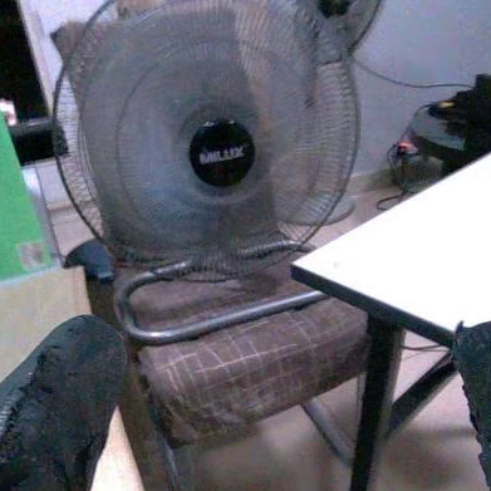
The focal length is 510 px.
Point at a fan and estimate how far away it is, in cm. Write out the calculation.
Location: (204, 113)
Opposite edges: (59, 170), (353, 91)
Span in pixels = √((353 - 59)² + (170 - 91)²) = 304 px
Actual span ≈ 46.7 cm
Depth = focal length × actual span / span in pixels = 510 × 46.7 / 304 = 78.3 cm
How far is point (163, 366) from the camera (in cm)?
76.8
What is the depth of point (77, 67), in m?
0.683
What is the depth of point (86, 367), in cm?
8.4
